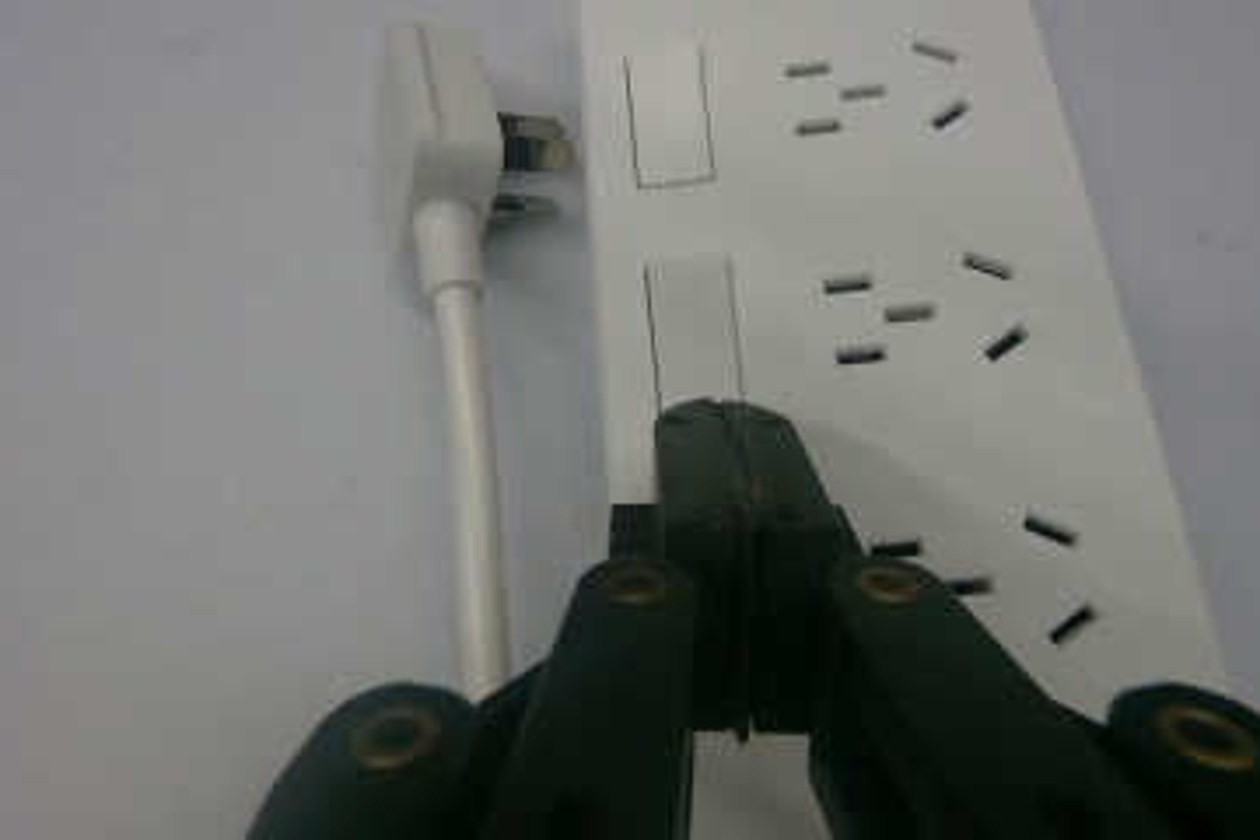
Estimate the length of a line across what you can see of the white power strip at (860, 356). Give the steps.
True span ≈ 8.4 cm
Edge pixels: (602, 375), (1126, 338)
Span in pixels = √((1126 − 602)² + (375 − 338)²) = 525 px
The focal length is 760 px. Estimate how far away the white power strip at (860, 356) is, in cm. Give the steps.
Depth = focal length × true span ÷ span in pixels = 760 × 8.4 ÷ 525 = 12.2 cm
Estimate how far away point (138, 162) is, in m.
0.177
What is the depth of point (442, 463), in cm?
14.9
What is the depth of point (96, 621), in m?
0.145
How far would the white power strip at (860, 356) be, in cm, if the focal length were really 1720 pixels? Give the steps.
Depth = focal length × true span ÷ span in pixels = 1720 × 8.4 ÷ 525 = 27.5 cm
